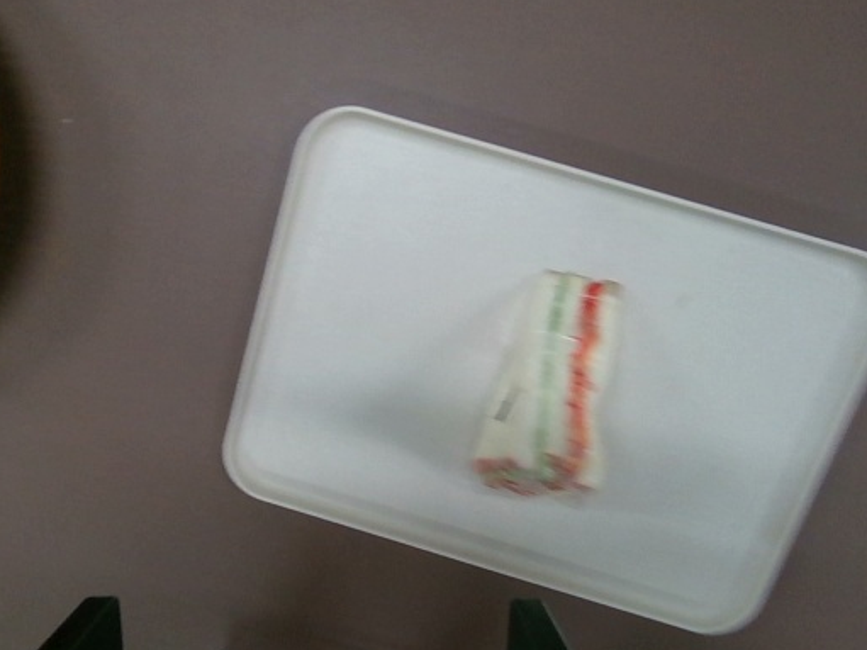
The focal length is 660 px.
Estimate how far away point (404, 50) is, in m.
0.401
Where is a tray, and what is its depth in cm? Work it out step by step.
Location: (416, 229)
Edges: (261, 292), (830, 456)
Size in pixels = sqrt((830 - 261)^2 + (456 - 292)^2) = 592 px
True size ≈ 38.4 cm
Distance = focal length * true size / size in pixels = 660 * 38.4 / 592 = 42.8 cm
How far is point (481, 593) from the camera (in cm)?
46.8
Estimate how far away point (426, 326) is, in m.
0.432
